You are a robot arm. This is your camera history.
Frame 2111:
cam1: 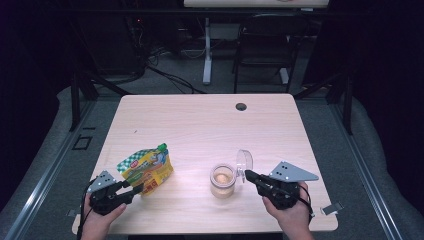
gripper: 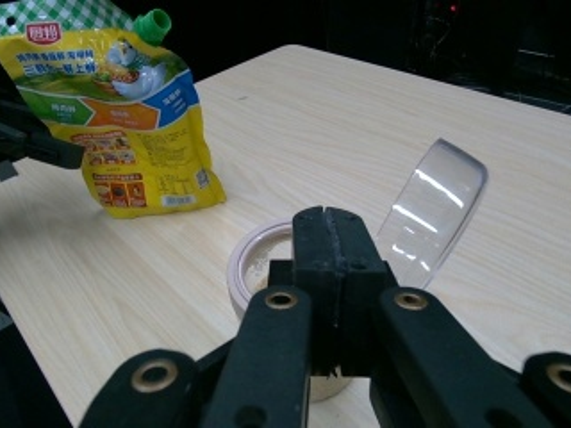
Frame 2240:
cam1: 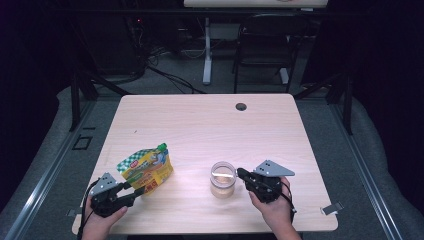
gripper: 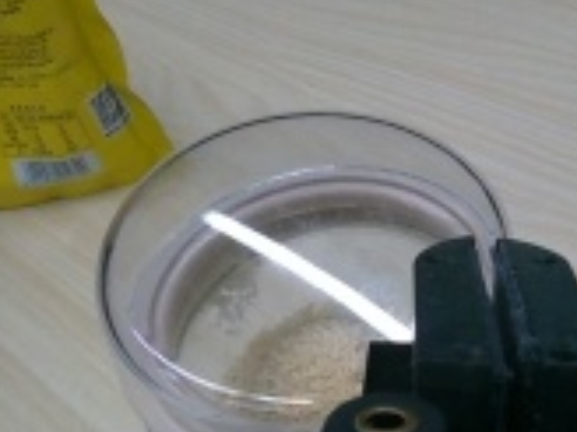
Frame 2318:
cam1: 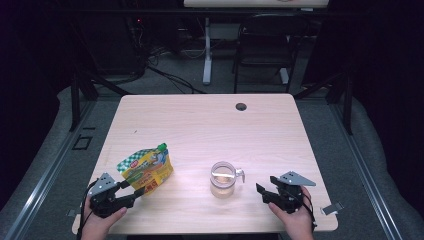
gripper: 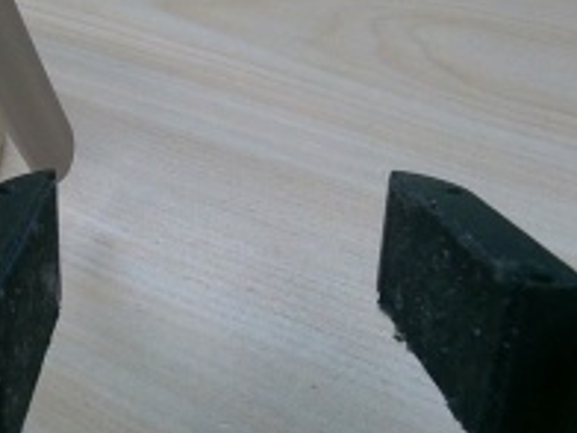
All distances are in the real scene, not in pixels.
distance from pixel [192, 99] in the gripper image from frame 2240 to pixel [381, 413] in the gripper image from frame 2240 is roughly 33 centimetres
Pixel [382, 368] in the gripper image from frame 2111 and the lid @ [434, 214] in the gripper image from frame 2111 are 6 centimetres apart.
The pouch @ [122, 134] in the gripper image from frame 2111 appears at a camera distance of 35 centimetres.
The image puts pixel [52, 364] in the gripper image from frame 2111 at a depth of 29 centimetres.
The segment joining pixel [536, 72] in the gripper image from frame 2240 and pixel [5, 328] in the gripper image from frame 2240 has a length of 25 centimetres.
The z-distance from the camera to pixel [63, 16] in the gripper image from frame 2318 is 22 centimetres.
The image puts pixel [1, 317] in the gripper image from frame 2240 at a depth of 30 centimetres.
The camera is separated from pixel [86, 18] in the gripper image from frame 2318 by 22 centimetres.
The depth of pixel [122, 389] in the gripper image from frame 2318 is 15 centimetres.
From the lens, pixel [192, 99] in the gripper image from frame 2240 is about 39 centimetres away.
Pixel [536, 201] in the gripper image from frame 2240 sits 29 centimetres from the camera.
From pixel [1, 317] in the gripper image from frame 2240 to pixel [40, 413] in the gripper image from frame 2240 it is 5 centimetres.
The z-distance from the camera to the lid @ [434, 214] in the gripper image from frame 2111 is 12 centimetres.
